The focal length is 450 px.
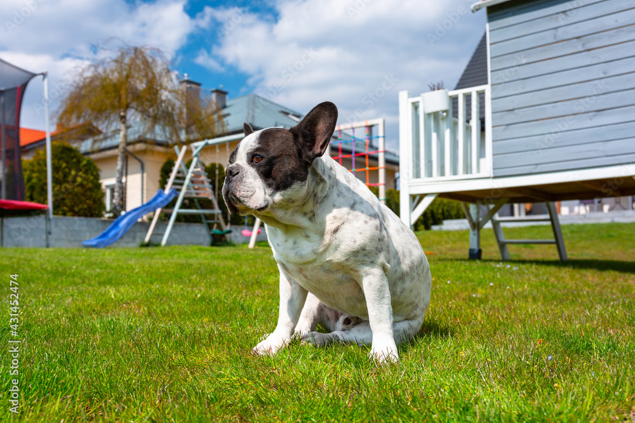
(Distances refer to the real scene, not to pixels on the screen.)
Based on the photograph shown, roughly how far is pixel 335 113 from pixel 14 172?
40.3 ft

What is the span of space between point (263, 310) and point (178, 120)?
13.2 m

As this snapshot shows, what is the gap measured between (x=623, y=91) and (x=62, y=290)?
6588mm

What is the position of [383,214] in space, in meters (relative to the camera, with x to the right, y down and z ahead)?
(0.35, 0.01, 2.38)

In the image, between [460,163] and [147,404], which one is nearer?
[147,404]

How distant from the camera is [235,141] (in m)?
14.3

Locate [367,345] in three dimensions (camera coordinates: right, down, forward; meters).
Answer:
(0.26, 0.69, 2.33)

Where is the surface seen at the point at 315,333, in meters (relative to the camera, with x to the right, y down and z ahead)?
(-0.01, 0.63, 2.34)

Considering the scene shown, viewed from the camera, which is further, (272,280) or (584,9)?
(584,9)

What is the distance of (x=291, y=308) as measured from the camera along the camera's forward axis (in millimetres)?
2361

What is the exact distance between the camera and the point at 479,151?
692 cm

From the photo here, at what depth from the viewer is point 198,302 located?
3.53 m

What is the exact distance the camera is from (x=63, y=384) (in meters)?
1.70

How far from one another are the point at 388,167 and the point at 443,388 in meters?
22.9

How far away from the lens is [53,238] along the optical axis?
1197 centimetres

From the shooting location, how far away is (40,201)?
15.0 metres

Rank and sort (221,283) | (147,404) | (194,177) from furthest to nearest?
(194,177), (221,283), (147,404)

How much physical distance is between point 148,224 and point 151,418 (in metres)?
13.0

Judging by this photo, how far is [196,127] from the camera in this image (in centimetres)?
1559

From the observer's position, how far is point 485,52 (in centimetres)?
1817

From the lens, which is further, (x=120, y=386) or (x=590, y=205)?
(x=590, y=205)

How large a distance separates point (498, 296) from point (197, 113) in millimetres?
13435

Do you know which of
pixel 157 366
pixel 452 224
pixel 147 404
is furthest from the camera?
pixel 452 224
